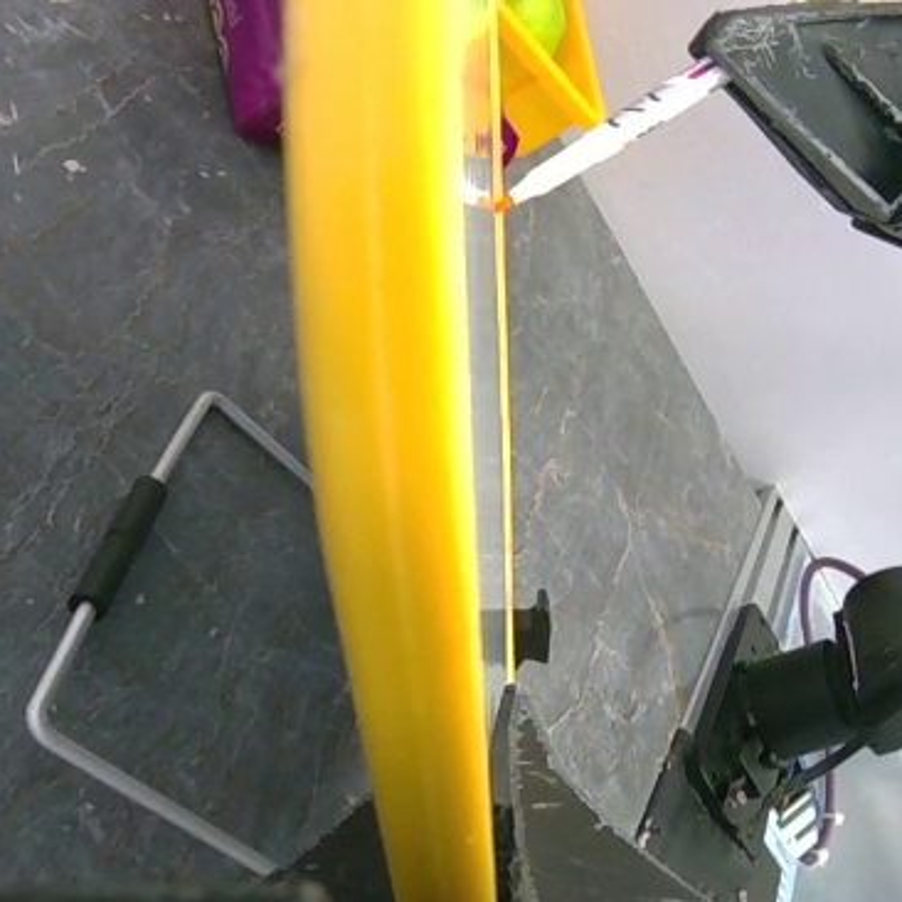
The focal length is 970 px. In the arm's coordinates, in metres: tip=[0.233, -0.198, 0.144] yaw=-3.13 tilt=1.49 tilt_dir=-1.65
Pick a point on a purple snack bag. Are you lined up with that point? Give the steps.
Purple snack bag: pixel (250, 112)
Where the gripper would land, going straight down: (42, 899)
Error right in the picture ≈ -0.002 m
Error up in the picture ≈ 0.316 m
Picture right, in the arm's axes = (cos(yaw), sin(yaw)) = (cos(-3.13), sin(-3.13)) = (-1.000, -0.012)
Picture up, in the arm's axes = (-sin(yaw), cos(yaw)) = (0.012, -1.000)
Move = error right × picture right + error up × picture up = -0.002 × (-1.000, -0.012) + 0.316 × (0.012, -1.000) = (0.006, -0.316) m
New position = tip + move = (0.233, -0.198) + (0.006, -0.316) = (0.239, -0.514) m
Length of the move = √(0.006² + (-0.316)²) = 0.316 m
Lined up (within 0.02 m)? 0.316 ≥ 0.02, so no
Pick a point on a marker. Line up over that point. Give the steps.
Marker: pixel (703, 80)
Where the gripper would land, going straight down: (42, 899)
Error right in the picture ≈ 0.068 m
Error up in the picture ≈ 0.234 m
Picture right, in the arm's axes = (cos(yaw), sin(yaw)) = (cos(-3.13), sin(-3.13)) = (-1.000, -0.012)
Picture up, in the arm's axes = (-sin(yaw), cos(yaw)) = (0.012, -1.000)
Move = error right × picture right + error up × picture up = 0.068 × (-1.000, -0.012) + 0.234 × (0.012, -1.000) = (-0.065, -0.235) m
New position = tip + move = (0.233, -0.198) + (-0.065, -0.235) = (0.168, -0.433) m
Length of the move = √((-0.065)² + (-0.235)²) = 0.244 m
Lined up to begin with (within 0.02 m)? 0.244 ≥ 0.02, so no
